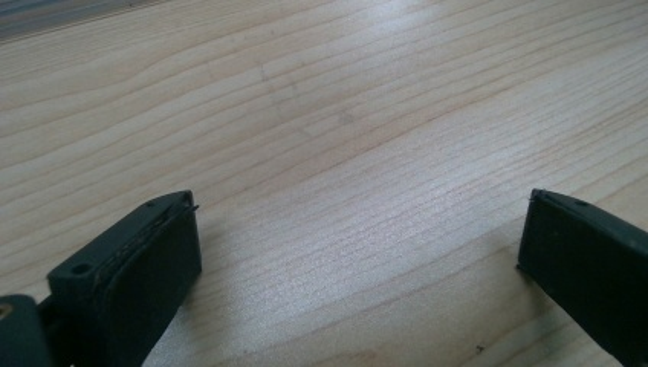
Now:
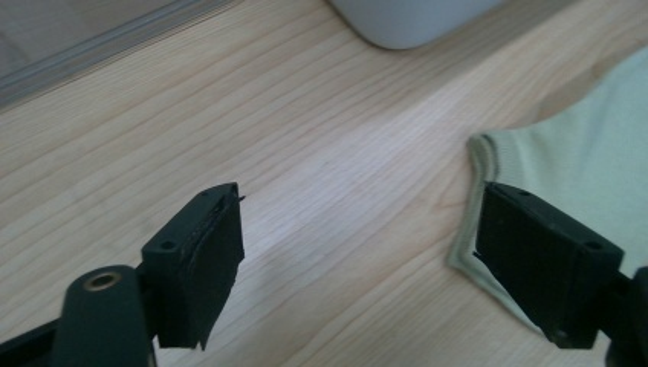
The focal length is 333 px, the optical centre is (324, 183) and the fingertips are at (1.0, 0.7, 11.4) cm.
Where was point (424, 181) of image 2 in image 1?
out of view
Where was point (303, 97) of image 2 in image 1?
[528, 14]
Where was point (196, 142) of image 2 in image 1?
[403, 42]
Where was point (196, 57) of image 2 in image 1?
out of view
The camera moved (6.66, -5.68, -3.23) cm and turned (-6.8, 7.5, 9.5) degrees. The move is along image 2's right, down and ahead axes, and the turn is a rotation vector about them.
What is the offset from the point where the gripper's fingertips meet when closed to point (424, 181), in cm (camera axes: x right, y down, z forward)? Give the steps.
In image 1: out of view, so can't triangulate
Estimated depth ≈ 16.2 cm
Right of the camera = (x - centre x) × depth / focal length = (424 - 324) × 16.2 / 333 = 4.9 cm
Down from the camera = (y - centre y) × depth / focal length = (181 - 183) × 16.2 / 333 = -0.1 cm
Offset = (right, down, depth) - fingertips = (4.9, -0.1, 16.2) - (1.0, 0.7, 11.4) = (3.9, -0.8, 4.8) cm
Between the fingers? no
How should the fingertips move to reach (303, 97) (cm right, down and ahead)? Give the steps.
In image 1: (528, 14)
Lens distortion: small
With the camera's turn undone = (528, 14) rotated by (6.8, -7.5, -9.5) degrees = (452, -55)
Parallax in y = -55 - 97 = -152 px
Pixels from centre = -55 - 183 = -238 px
Depth = (focal length × move down - pixels from centre × move ahead) / parallax = (333 × (-5.68) - (-238) × (-3.23)) / (-152) = (-1891.44 - 768.74) / (-152) = -2660.18 / (-152) = 17.5 cm
Right of the camera = (x - centre x) × depth / focal length = (303 - 324) × 17.5 / 333 = -1.1 cm
Down from the camera = (y - centre y) × depth / focal length = (97 - 183) × 17.5 / 333 = -4.5 cm
Offset = (right, down, depth) - fingertips = (-1.1, -4.5, 17.5) - (1.0, 0.7, 11.4) = (-2.1, -5.2, 6.1) cm
Between the fingers? no
